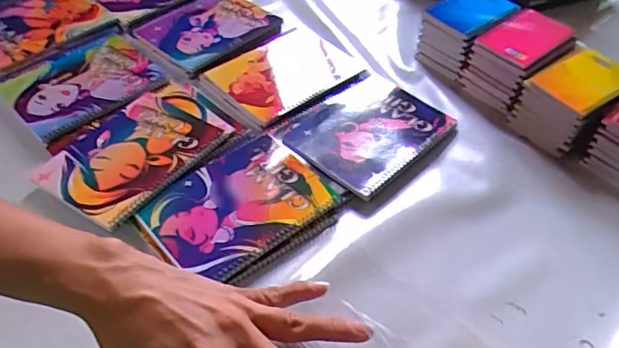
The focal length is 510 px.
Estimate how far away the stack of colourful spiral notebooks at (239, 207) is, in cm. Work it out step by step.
Edge pixels: (167, 256), (304, 160)
Real size ≈ 19.6 cm
Size in the image = √((304 − 167)² + (256 − 160)²) = 167 px
Depth = focal length × real size ÷ size in the image = 510 × 19.6 ÷ 167 = 59.9 cm
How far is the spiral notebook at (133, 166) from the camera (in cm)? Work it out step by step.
Edge pixels: (64, 203), (201, 94)
Real size ≈ 22.6 cm
Size in the image = √((201 − 64)² + (203 − 94)²) = 175 px
Depth = focal length × real size ÷ size in the image = 510 × 22.6 ÷ 175 = 65.9 cm
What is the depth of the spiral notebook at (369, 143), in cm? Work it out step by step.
Edge pixels: (282, 139), (456, 125)
Real size ≈ 23.7 cm
Size in the image = √((456 − 282)² + (139 − 125)²) = 175 px
Depth = focal length × real size ÷ size in the image = 510 × 23.7 ÷ 175 = 69.1 cm
